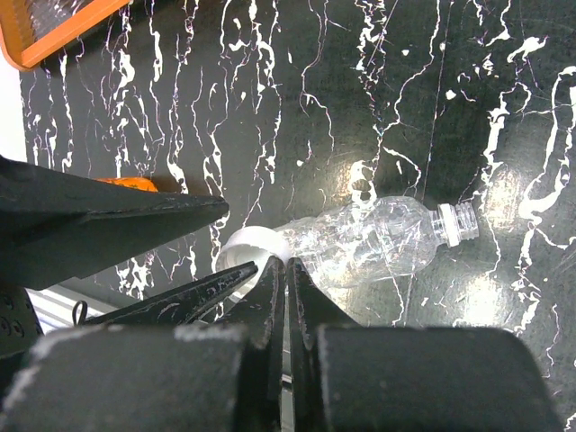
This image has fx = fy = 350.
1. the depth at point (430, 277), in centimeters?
29.1 cm.
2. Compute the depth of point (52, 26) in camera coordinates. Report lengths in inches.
18.3 in.
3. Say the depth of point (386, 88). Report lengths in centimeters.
28.5 cm.
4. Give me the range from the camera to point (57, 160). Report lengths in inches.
20.1 in.
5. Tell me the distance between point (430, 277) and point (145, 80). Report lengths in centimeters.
37.2 cm.
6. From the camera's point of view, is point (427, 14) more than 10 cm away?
Yes.
